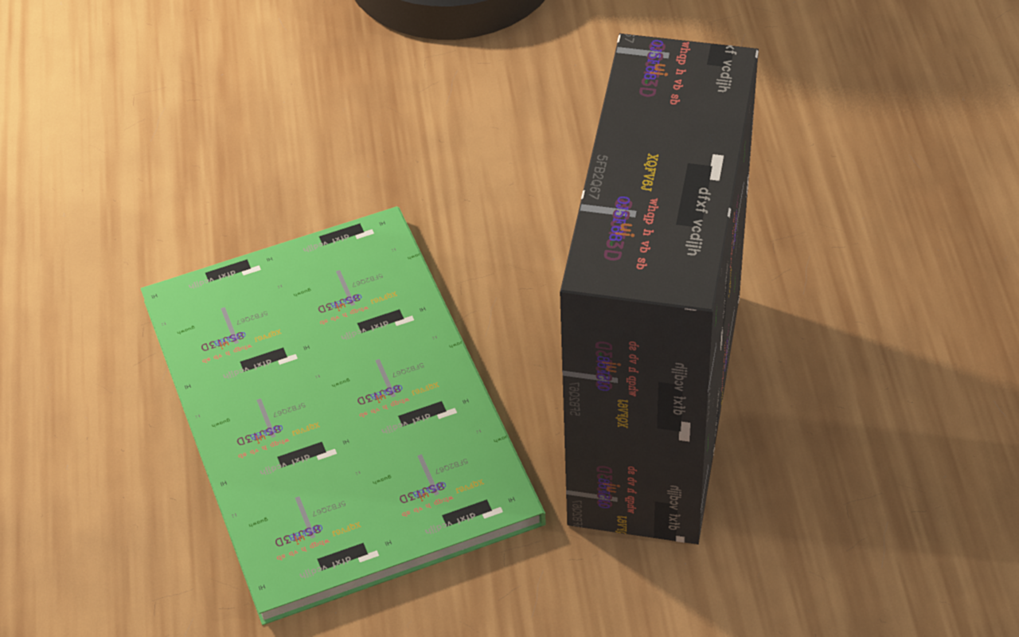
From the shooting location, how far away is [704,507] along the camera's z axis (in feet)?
3.44

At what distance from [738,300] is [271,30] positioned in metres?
0.34

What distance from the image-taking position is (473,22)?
4.060 feet

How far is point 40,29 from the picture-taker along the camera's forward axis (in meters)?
1.27

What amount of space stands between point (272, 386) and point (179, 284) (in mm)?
87

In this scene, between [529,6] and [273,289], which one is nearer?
[273,289]

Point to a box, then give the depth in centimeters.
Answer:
(655, 286), 89.6 centimeters

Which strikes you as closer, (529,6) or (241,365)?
(241,365)

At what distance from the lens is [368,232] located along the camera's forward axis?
114.8 centimetres

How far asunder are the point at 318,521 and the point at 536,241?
0.699 ft

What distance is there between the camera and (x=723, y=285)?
94.2 centimetres

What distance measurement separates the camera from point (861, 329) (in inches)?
43.73

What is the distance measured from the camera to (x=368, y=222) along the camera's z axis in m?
1.15

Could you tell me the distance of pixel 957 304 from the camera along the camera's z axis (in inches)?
44.03

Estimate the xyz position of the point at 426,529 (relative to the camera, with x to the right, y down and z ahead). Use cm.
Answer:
(-4.0, 10.2, 103.2)

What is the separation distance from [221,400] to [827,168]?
1.179ft

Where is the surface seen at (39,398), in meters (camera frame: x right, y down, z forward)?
(-0.244, 0.042, 1.104)

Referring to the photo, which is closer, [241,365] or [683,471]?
[683,471]
